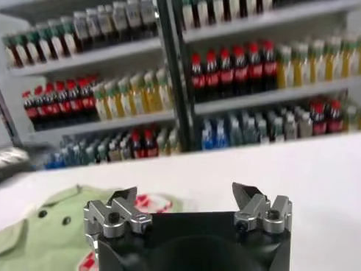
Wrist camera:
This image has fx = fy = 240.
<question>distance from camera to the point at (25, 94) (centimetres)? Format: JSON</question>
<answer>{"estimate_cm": 144.5}</answer>
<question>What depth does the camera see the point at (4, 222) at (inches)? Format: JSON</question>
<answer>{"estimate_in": 18.8}</answer>
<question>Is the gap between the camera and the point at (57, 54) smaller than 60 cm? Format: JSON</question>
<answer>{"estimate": false}</answer>
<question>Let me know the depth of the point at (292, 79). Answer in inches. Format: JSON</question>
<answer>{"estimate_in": 48.5}</answer>
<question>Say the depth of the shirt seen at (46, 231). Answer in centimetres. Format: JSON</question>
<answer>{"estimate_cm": 41.2}</answer>
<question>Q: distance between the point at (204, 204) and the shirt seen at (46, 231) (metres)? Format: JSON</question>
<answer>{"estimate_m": 0.276}</answer>
